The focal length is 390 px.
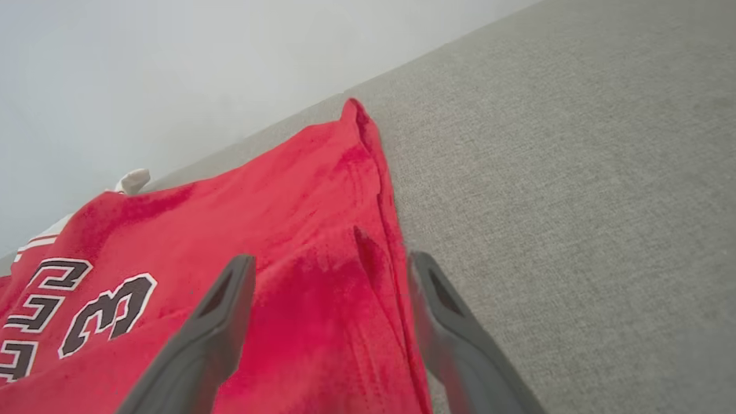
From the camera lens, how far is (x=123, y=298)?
22.9 centimetres

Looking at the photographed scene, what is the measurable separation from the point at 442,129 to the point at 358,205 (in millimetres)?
82

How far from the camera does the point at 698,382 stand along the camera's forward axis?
0.366 feet

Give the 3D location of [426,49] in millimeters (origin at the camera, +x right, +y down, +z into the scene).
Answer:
(76, -204, 533)

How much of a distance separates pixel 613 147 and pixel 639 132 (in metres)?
0.015

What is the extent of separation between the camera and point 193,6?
483 mm

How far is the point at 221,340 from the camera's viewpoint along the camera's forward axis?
7.8 centimetres

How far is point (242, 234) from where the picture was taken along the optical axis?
0.774 ft

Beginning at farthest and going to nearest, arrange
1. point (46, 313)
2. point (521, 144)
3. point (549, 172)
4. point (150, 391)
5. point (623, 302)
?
point (46, 313) → point (521, 144) → point (549, 172) → point (623, 302) → point (150, 391)

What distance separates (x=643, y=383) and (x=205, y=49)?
55.6 cm

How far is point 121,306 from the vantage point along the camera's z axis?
22.4 cm

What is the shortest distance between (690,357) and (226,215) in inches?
9.84

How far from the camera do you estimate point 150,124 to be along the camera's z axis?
55.5 cm

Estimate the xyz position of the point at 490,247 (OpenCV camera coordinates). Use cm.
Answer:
(5.5, 1.8, 17.2)

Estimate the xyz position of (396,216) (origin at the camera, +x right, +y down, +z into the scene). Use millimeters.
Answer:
(15, 5, 205)

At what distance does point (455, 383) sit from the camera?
73 millimetres

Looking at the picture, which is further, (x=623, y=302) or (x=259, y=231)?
(x=259, y=231)

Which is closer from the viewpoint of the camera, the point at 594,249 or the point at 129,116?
the point at 594,249

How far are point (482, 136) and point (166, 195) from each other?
0.802 ft

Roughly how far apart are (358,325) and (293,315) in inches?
1.17

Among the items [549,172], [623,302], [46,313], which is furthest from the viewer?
[46,313]

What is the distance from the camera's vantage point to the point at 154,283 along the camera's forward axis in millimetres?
228

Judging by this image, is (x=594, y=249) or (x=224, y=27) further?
(x=224, y=27)
